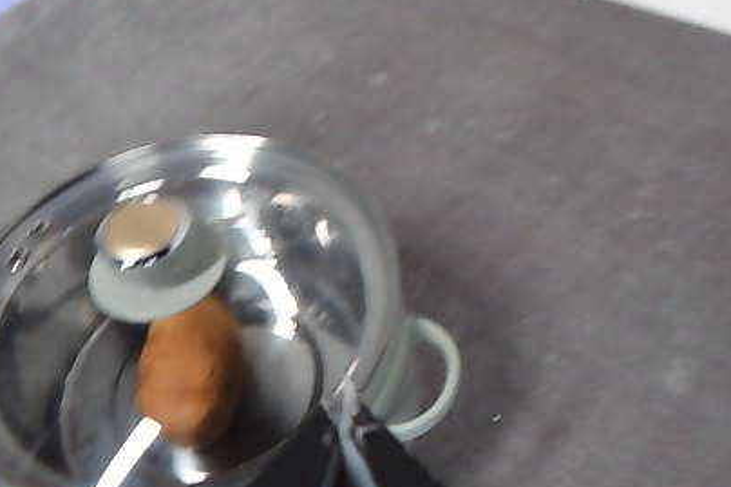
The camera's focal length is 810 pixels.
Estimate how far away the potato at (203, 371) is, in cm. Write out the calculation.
Physical span ≈ 5.7 cm
Endpoints: (139, 365), (242, 375)
Span in the image = √((242 − 139)² + (375 − 365)²) = 103 px
Distance = focal length × physical span ÷ span in the image = 810 × 5.7 ÷ 103 = 44.8 cm
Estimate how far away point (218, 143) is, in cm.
49.2
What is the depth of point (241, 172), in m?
0.49
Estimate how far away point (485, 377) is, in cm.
53.0
